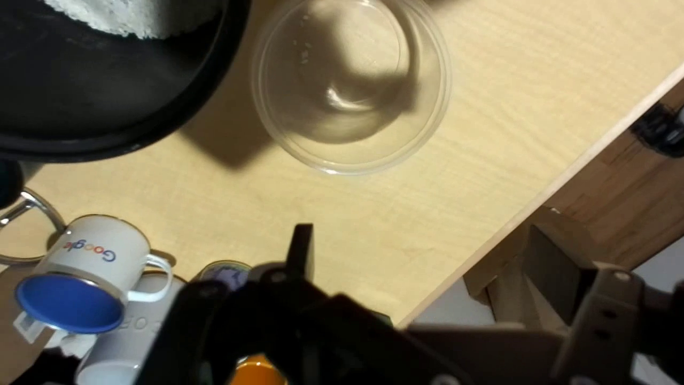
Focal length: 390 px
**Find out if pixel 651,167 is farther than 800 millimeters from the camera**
yes

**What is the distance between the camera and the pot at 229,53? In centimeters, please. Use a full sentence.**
Looking through the camera, the pot at 229,53 is about 18.3 centimeters away.

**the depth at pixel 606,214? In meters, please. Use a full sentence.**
Pixel 606,214 lies at roughly 1.701 meters from the camera.

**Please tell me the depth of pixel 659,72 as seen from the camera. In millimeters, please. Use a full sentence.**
In camera coordinates, pixel 659,72 has a depth of 347 millimeters.

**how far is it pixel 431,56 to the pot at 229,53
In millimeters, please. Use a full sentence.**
The vector from pixel 431,56 to the pot at 229,53 has a length of 202 millimeters.

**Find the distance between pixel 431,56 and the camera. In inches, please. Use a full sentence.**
Pixel 431,56 appears at a camera distance of 13.1 inches.

